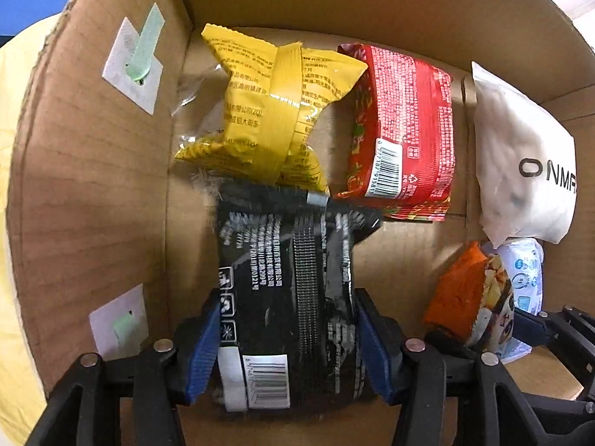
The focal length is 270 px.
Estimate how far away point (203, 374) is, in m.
0.075
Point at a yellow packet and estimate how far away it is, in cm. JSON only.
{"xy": [278, 89], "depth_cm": 9.3}
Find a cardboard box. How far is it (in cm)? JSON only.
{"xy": [102, 215], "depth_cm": 8.6}
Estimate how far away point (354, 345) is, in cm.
10.1
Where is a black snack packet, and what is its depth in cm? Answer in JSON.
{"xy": [290, 354], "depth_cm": 10.0}
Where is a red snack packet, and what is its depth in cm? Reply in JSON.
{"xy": [401, 158], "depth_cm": 11.8}
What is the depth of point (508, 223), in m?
0.115
